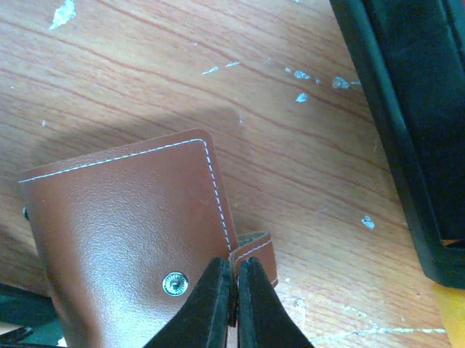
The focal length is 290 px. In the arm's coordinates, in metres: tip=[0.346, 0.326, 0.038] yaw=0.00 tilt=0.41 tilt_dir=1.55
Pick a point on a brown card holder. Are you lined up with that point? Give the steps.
Brown card holder: pixel (123, 217)
Where the gripper would land: (236, 252)
Error right in the picture ≈ -0.042 m
Error up in the picture ≈ 0.016 m
Picture right, in the arm's axes = (cos(yaw), sin(yaw)) = (cos(0.00), sin(0.00)) = (1.000, 0.000)
Picture up, in the arm's axes = (-sin(yaw), cos(yaw)) = (0.000, 1.000)
Move = error right × picture right + error up × picture up = -0.042 × (1.000, 0.000) + 0.016 × (0.000, 1.000) = (-0.042, 0.016) m
Goal = tip + move = (0.346, 0.326) + (-0.042, 0.016) = (0.304, 0.342) m
Distance to move = √((-0.042)² + 0.016²) = 0.045 m
Lined up (within 0.02 m)? 0.045 ≥ 0.02, so no
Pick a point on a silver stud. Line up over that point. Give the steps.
Silver stud: pixel (175, 282)
Where the gripper would land: (236, 252)
Error right in the picture ≈ -0.024 m
Error up in the picture ≈ -0.011 m
Picture right, in the arm's axes = (cos(yaw), sin(yaw)) = (cos(0.00), sin(0.00)) = (1.000, 0.000)
Picture up, in the arm's axes = (-sin(yaw), cos(yaw)) = (0.000, 1.000)
Move = error right × picture right + error up × picture up = -0.024 × (1.000, 0.000) + (-0.011) × (0.000, 1.000) = (-0.024, -0.011) m
Goal = tip + move = (0.346, 0.326) + (-0.024, -0.011) = (0.322, 0.315) m
Distance to move = √((-0.024)² + (-0.011)²) = 0.026 m
Lined up already (within 0.02 m)? 0.026 ≥ 0.02, so no
